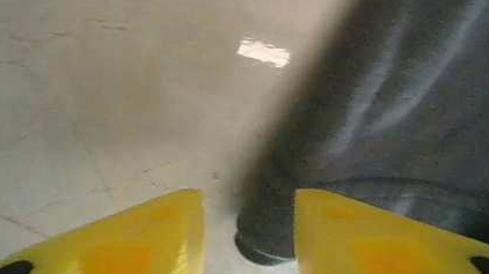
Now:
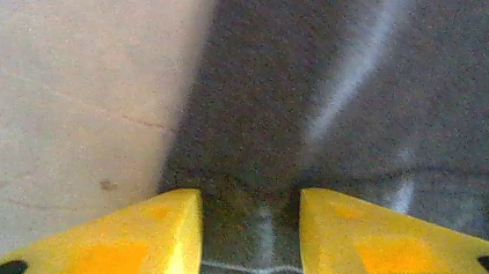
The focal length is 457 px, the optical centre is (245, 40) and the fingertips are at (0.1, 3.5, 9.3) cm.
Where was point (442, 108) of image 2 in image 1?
[449, 139]
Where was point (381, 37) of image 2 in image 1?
[429, 85]
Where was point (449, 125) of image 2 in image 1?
[450, 152]
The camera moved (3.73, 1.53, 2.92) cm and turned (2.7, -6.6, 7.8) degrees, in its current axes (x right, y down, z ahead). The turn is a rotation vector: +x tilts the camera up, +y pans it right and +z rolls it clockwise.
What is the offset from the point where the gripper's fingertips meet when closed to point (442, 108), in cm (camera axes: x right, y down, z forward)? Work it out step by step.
Same point in image 1: (449, 139)
Lens distortion: small
Without the rotation = (449, 139) rotated by (-2.7, 6.6, -7.8) degrees = (533, 134)
Parallax in x = 533 - 442 = 91 px
Pixels from centre = 533 - 245 = 288 px
Depth = (focal length × move right - pixels from centre × move ahead) / parallax = (457 × 3.73 - 288 × 2.92) / 91 = (1704.61 - 840.96) / 91 = 863.65 / 91 = 9.5 cm
Right of the camera = (x - centre x) × depth / focal length = (442 - 245) × 9.5 / 457 = 4.1 cm
Down from the camera = (y - centre y) × depth / focal length = (108 - 40) × 9.5 / 457 = 1.4 cm
Offset = (right, down, depth) - fingertips = (4.1, 1.4, 9.5) - (0.1, 3.5, 9.3) = (4.0, -2.1, 0.2) cm
Would closing now pinch that exact spot? maybe
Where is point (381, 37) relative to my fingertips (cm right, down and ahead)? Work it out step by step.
Same point in image 1: (429, 85)
Lens distortion: small
Without the rotation = (429, 85) rotated by (-2.7, 6.6, -7.8) degrees = (501, 79)
Parallax in x = 501 - 381 = 120 px
Pixels from centre = 501 - 245 = 256 px
Depth = (focal length × move right - pixels from centre × move ahead) / parallax = (457 × 3.73 - 256 × 2.92) / 120 = (1704.61 - 747.52) / 120 = 957.09 / 120 = 8.0 cm
Right of the camera = (x - centre x) × depth / focal length = (381 - 245) × 8.0 / 457 = 2.4 cm
Down from the camera = (y - centre y) × depth / focal length = (37 - 40) × 8.0 / 457 = -0.1 cm
Offset = (right, down, depth) - fingertips = (2.4, -0.1, 8.0) - (0.1, 3.5, 9.3) = (2.3, -3.6, -1.3) cm
Would closing now pinch that exact spot? no
